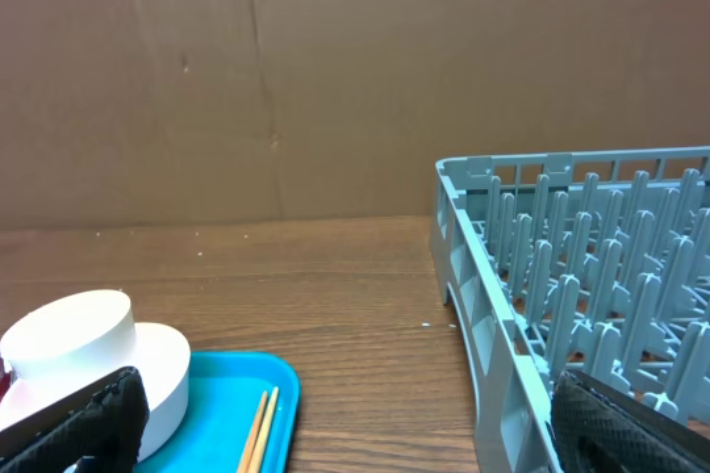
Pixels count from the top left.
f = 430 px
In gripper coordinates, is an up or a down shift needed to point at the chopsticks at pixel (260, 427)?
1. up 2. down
2.
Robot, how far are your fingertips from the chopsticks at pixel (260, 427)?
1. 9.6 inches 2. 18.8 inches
1.
